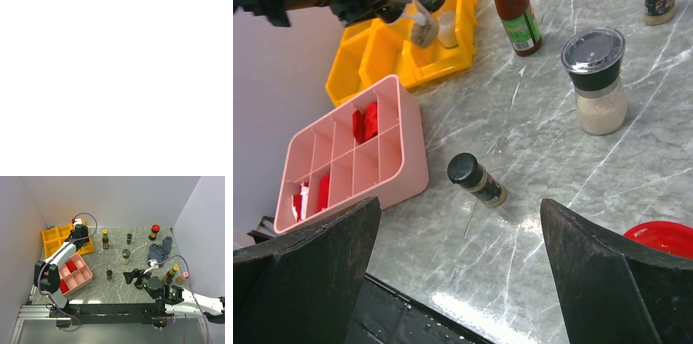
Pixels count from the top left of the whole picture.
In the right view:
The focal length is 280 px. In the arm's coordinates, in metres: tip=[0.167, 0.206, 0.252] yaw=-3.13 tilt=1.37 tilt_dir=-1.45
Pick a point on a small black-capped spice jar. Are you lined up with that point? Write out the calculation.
Small black-capped spice jar: at (477, 181)
Going straight down, the gripper lands at: (562, 266)
Gap right in the picture ≈ -0.070 m
Gap up in the picture ≈ 0.094 m
Picture right, in the arm's axes = (cos(yaw), sin(yaw)) = (cos(-3.13), sin(-3.13)) = (-1.000, -0.012)
Picture up, in the arm's axes = (-sin(yaw), cos(yaw)) = (0.012, -1.000)
Move = gap right × picture right + gap up × picture up = -0.070 × (-1.000, -0.012) + 0.094 × (0.012, -1.000) = (0.071, -0.093) m
Goal = tip + move = (0.167, 0.206) + (0.071, -0.093) = (0.238, 0.113) m
Distance to move = √(0.071² + (-0.093)²) = 0.117 m
Lined up (within 0.02 m)? 0.117 ≥ 0.02, so no
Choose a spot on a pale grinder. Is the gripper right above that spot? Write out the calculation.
Pale grinder: at (594, 82)
Going straight down, the gripper lands at: (562, 266)
Gap right in the picture ≈ 0.082 m
Gap up in the picture ≈ 0.169 m
Picture right, in the arm's axes = (cos(yaw), sin(yaw)) = (cos(-3.13), sin(-3.13)) = (-1.000, -0.012)
Picture up, in the arm's axes = (-sin(yaw), cos(yaw)) = (0.012, -1.000)
Move = gap right × picture right + gap up × picture up = 0.082 × (-1.000, -0.012) + 0.169 × (0.012, -1.000) = (-0.080, -0.170) m
Goal = tip + move = (0.167, 0.206) + (-0.080, -0.170) = (0.087, 0.036) m
Distance to move = √((-0.080)² + (-0.170)²) = 0.188 m
Lined up (within 0.02 m)? 0.188 ≥ 0.02, so no
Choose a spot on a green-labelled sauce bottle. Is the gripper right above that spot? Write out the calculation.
Green-labelled sauce bottle: at (520, 27)
Going straight down, the gripper lands at: (562, 266)
Gap right in the picture ≈ 0.000 m
Gap up in the picture ≈ 0.366 m
Picture right, in the arm's axes = (cos(yaw), sin(yaw)) = (cos(-3.13), sin(-3.13)) = (-1.000, -0.012)
Picture up, in the arm's axes = (-sin(yaw), cos(yaw)) = (0.012, -1.000)
Move = gap right × picture right + gap up × picture up = 0.000 × (-1.000, -0.012) + 0.366 × (0.012, -1.000) = (0.004, -0.366) m
Goal = tip + move = (0.167, 0.206) + (0.004, -0.366) = (0.171, -0.160) m
Distance to move = √(0.004² + (-0.366)²) = 0.366 m
Lined up (within 0.02 m)? 0.366 ≥ 0.02, so no
